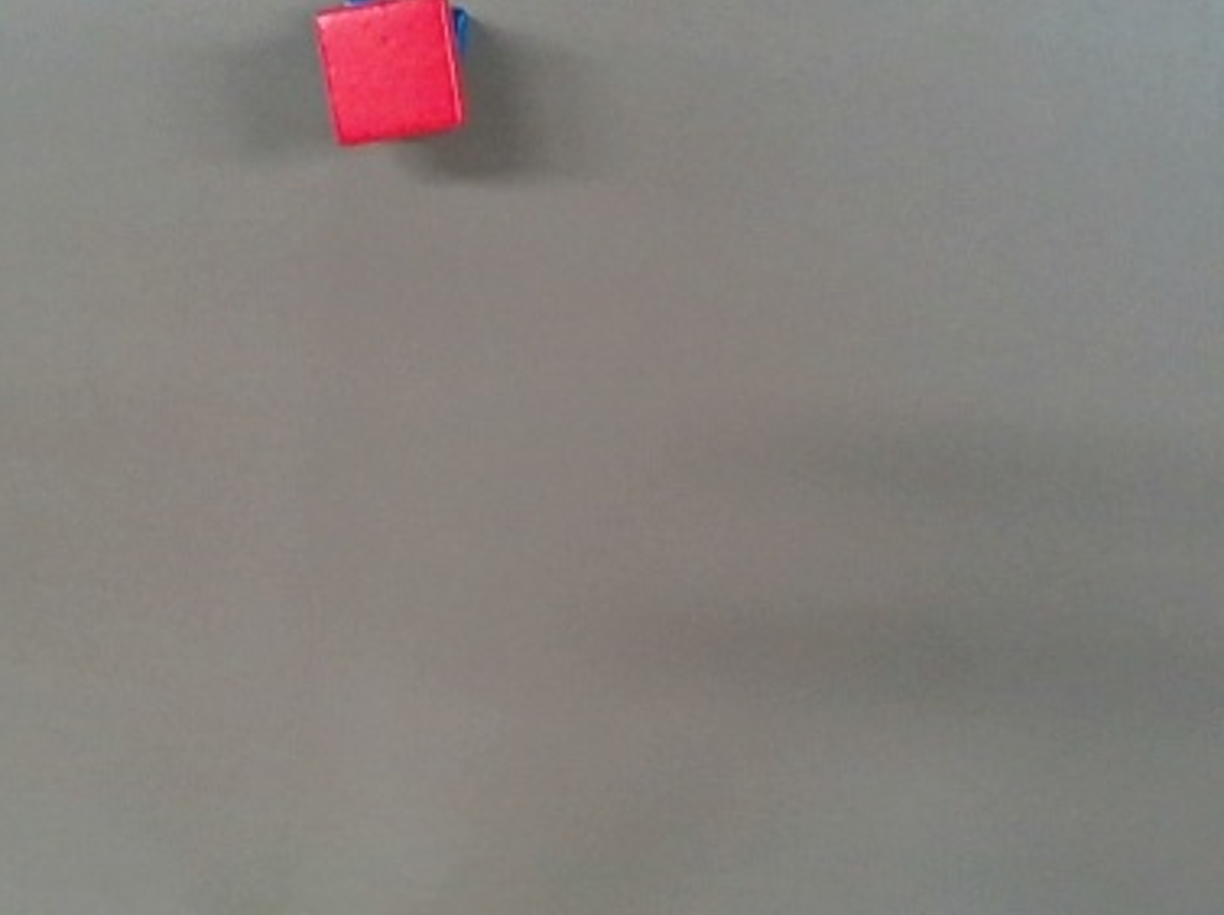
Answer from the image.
Operator: Give your best guess for how wide the red block near (391, 53) is. Give it in centimetres.
Robot: 5.1 cm
Operator: Depth reading at the red block near (391, 53)? Give it in centimetres.
Robot: 47.3 cm
